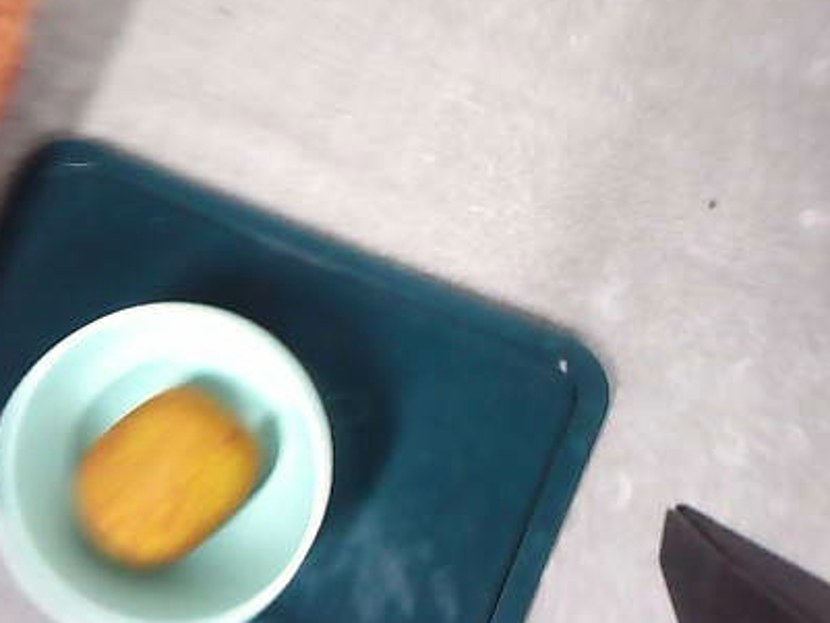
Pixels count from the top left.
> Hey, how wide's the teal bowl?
12.9 centimeters
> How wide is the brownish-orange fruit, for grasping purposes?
7.3 centimeters
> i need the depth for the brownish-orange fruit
34.6 centimeters
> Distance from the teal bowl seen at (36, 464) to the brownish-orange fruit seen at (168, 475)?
5.0 centimeters
